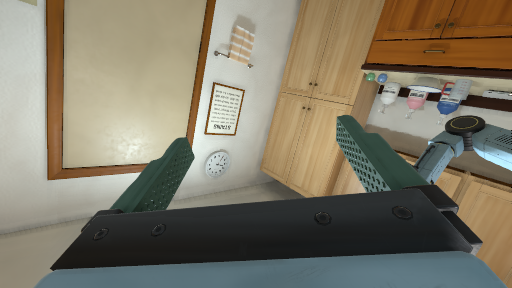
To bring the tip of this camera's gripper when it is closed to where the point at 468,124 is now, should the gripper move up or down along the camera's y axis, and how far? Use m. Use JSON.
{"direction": "up", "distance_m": 0.059}

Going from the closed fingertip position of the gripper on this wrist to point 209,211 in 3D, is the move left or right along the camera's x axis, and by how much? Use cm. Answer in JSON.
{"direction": "left", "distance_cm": 1.9}

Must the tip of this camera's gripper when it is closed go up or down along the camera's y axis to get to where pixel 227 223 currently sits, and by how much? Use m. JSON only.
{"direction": "down", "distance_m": 0.028}

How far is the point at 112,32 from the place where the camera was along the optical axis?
126.5cm

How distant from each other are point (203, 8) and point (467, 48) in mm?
1797

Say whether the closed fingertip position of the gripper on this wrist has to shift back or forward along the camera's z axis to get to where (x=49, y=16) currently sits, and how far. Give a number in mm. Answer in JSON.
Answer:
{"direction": "forward", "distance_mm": 909}

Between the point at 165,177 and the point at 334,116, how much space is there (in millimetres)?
1993

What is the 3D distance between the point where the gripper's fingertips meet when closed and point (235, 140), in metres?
2.100

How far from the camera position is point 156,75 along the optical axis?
1508mm

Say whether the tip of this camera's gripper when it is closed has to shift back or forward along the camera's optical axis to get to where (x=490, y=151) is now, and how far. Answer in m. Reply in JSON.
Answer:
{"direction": "forward", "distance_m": 0.430}

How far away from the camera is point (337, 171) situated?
2.042 metres

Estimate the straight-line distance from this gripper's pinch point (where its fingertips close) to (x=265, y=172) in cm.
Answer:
242.1

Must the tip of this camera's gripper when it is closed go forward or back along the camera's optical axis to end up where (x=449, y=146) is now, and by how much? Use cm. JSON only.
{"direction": "forward", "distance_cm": 49.1}

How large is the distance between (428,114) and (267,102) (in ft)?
5.061

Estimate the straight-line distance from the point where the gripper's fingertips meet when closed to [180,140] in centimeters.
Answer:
6.0

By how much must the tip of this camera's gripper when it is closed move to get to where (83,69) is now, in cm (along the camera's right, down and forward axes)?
(-106.1, -45.3, 107.7)

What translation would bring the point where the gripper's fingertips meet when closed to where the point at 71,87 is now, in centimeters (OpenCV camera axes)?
(-112.5, -33.9, 106.7)

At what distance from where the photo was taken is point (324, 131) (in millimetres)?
1992

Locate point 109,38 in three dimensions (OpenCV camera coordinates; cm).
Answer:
(-92.3, -66.5, 126.4)

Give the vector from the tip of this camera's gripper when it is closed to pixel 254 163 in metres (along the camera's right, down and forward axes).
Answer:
(-0.022, 0.255, 2.431)
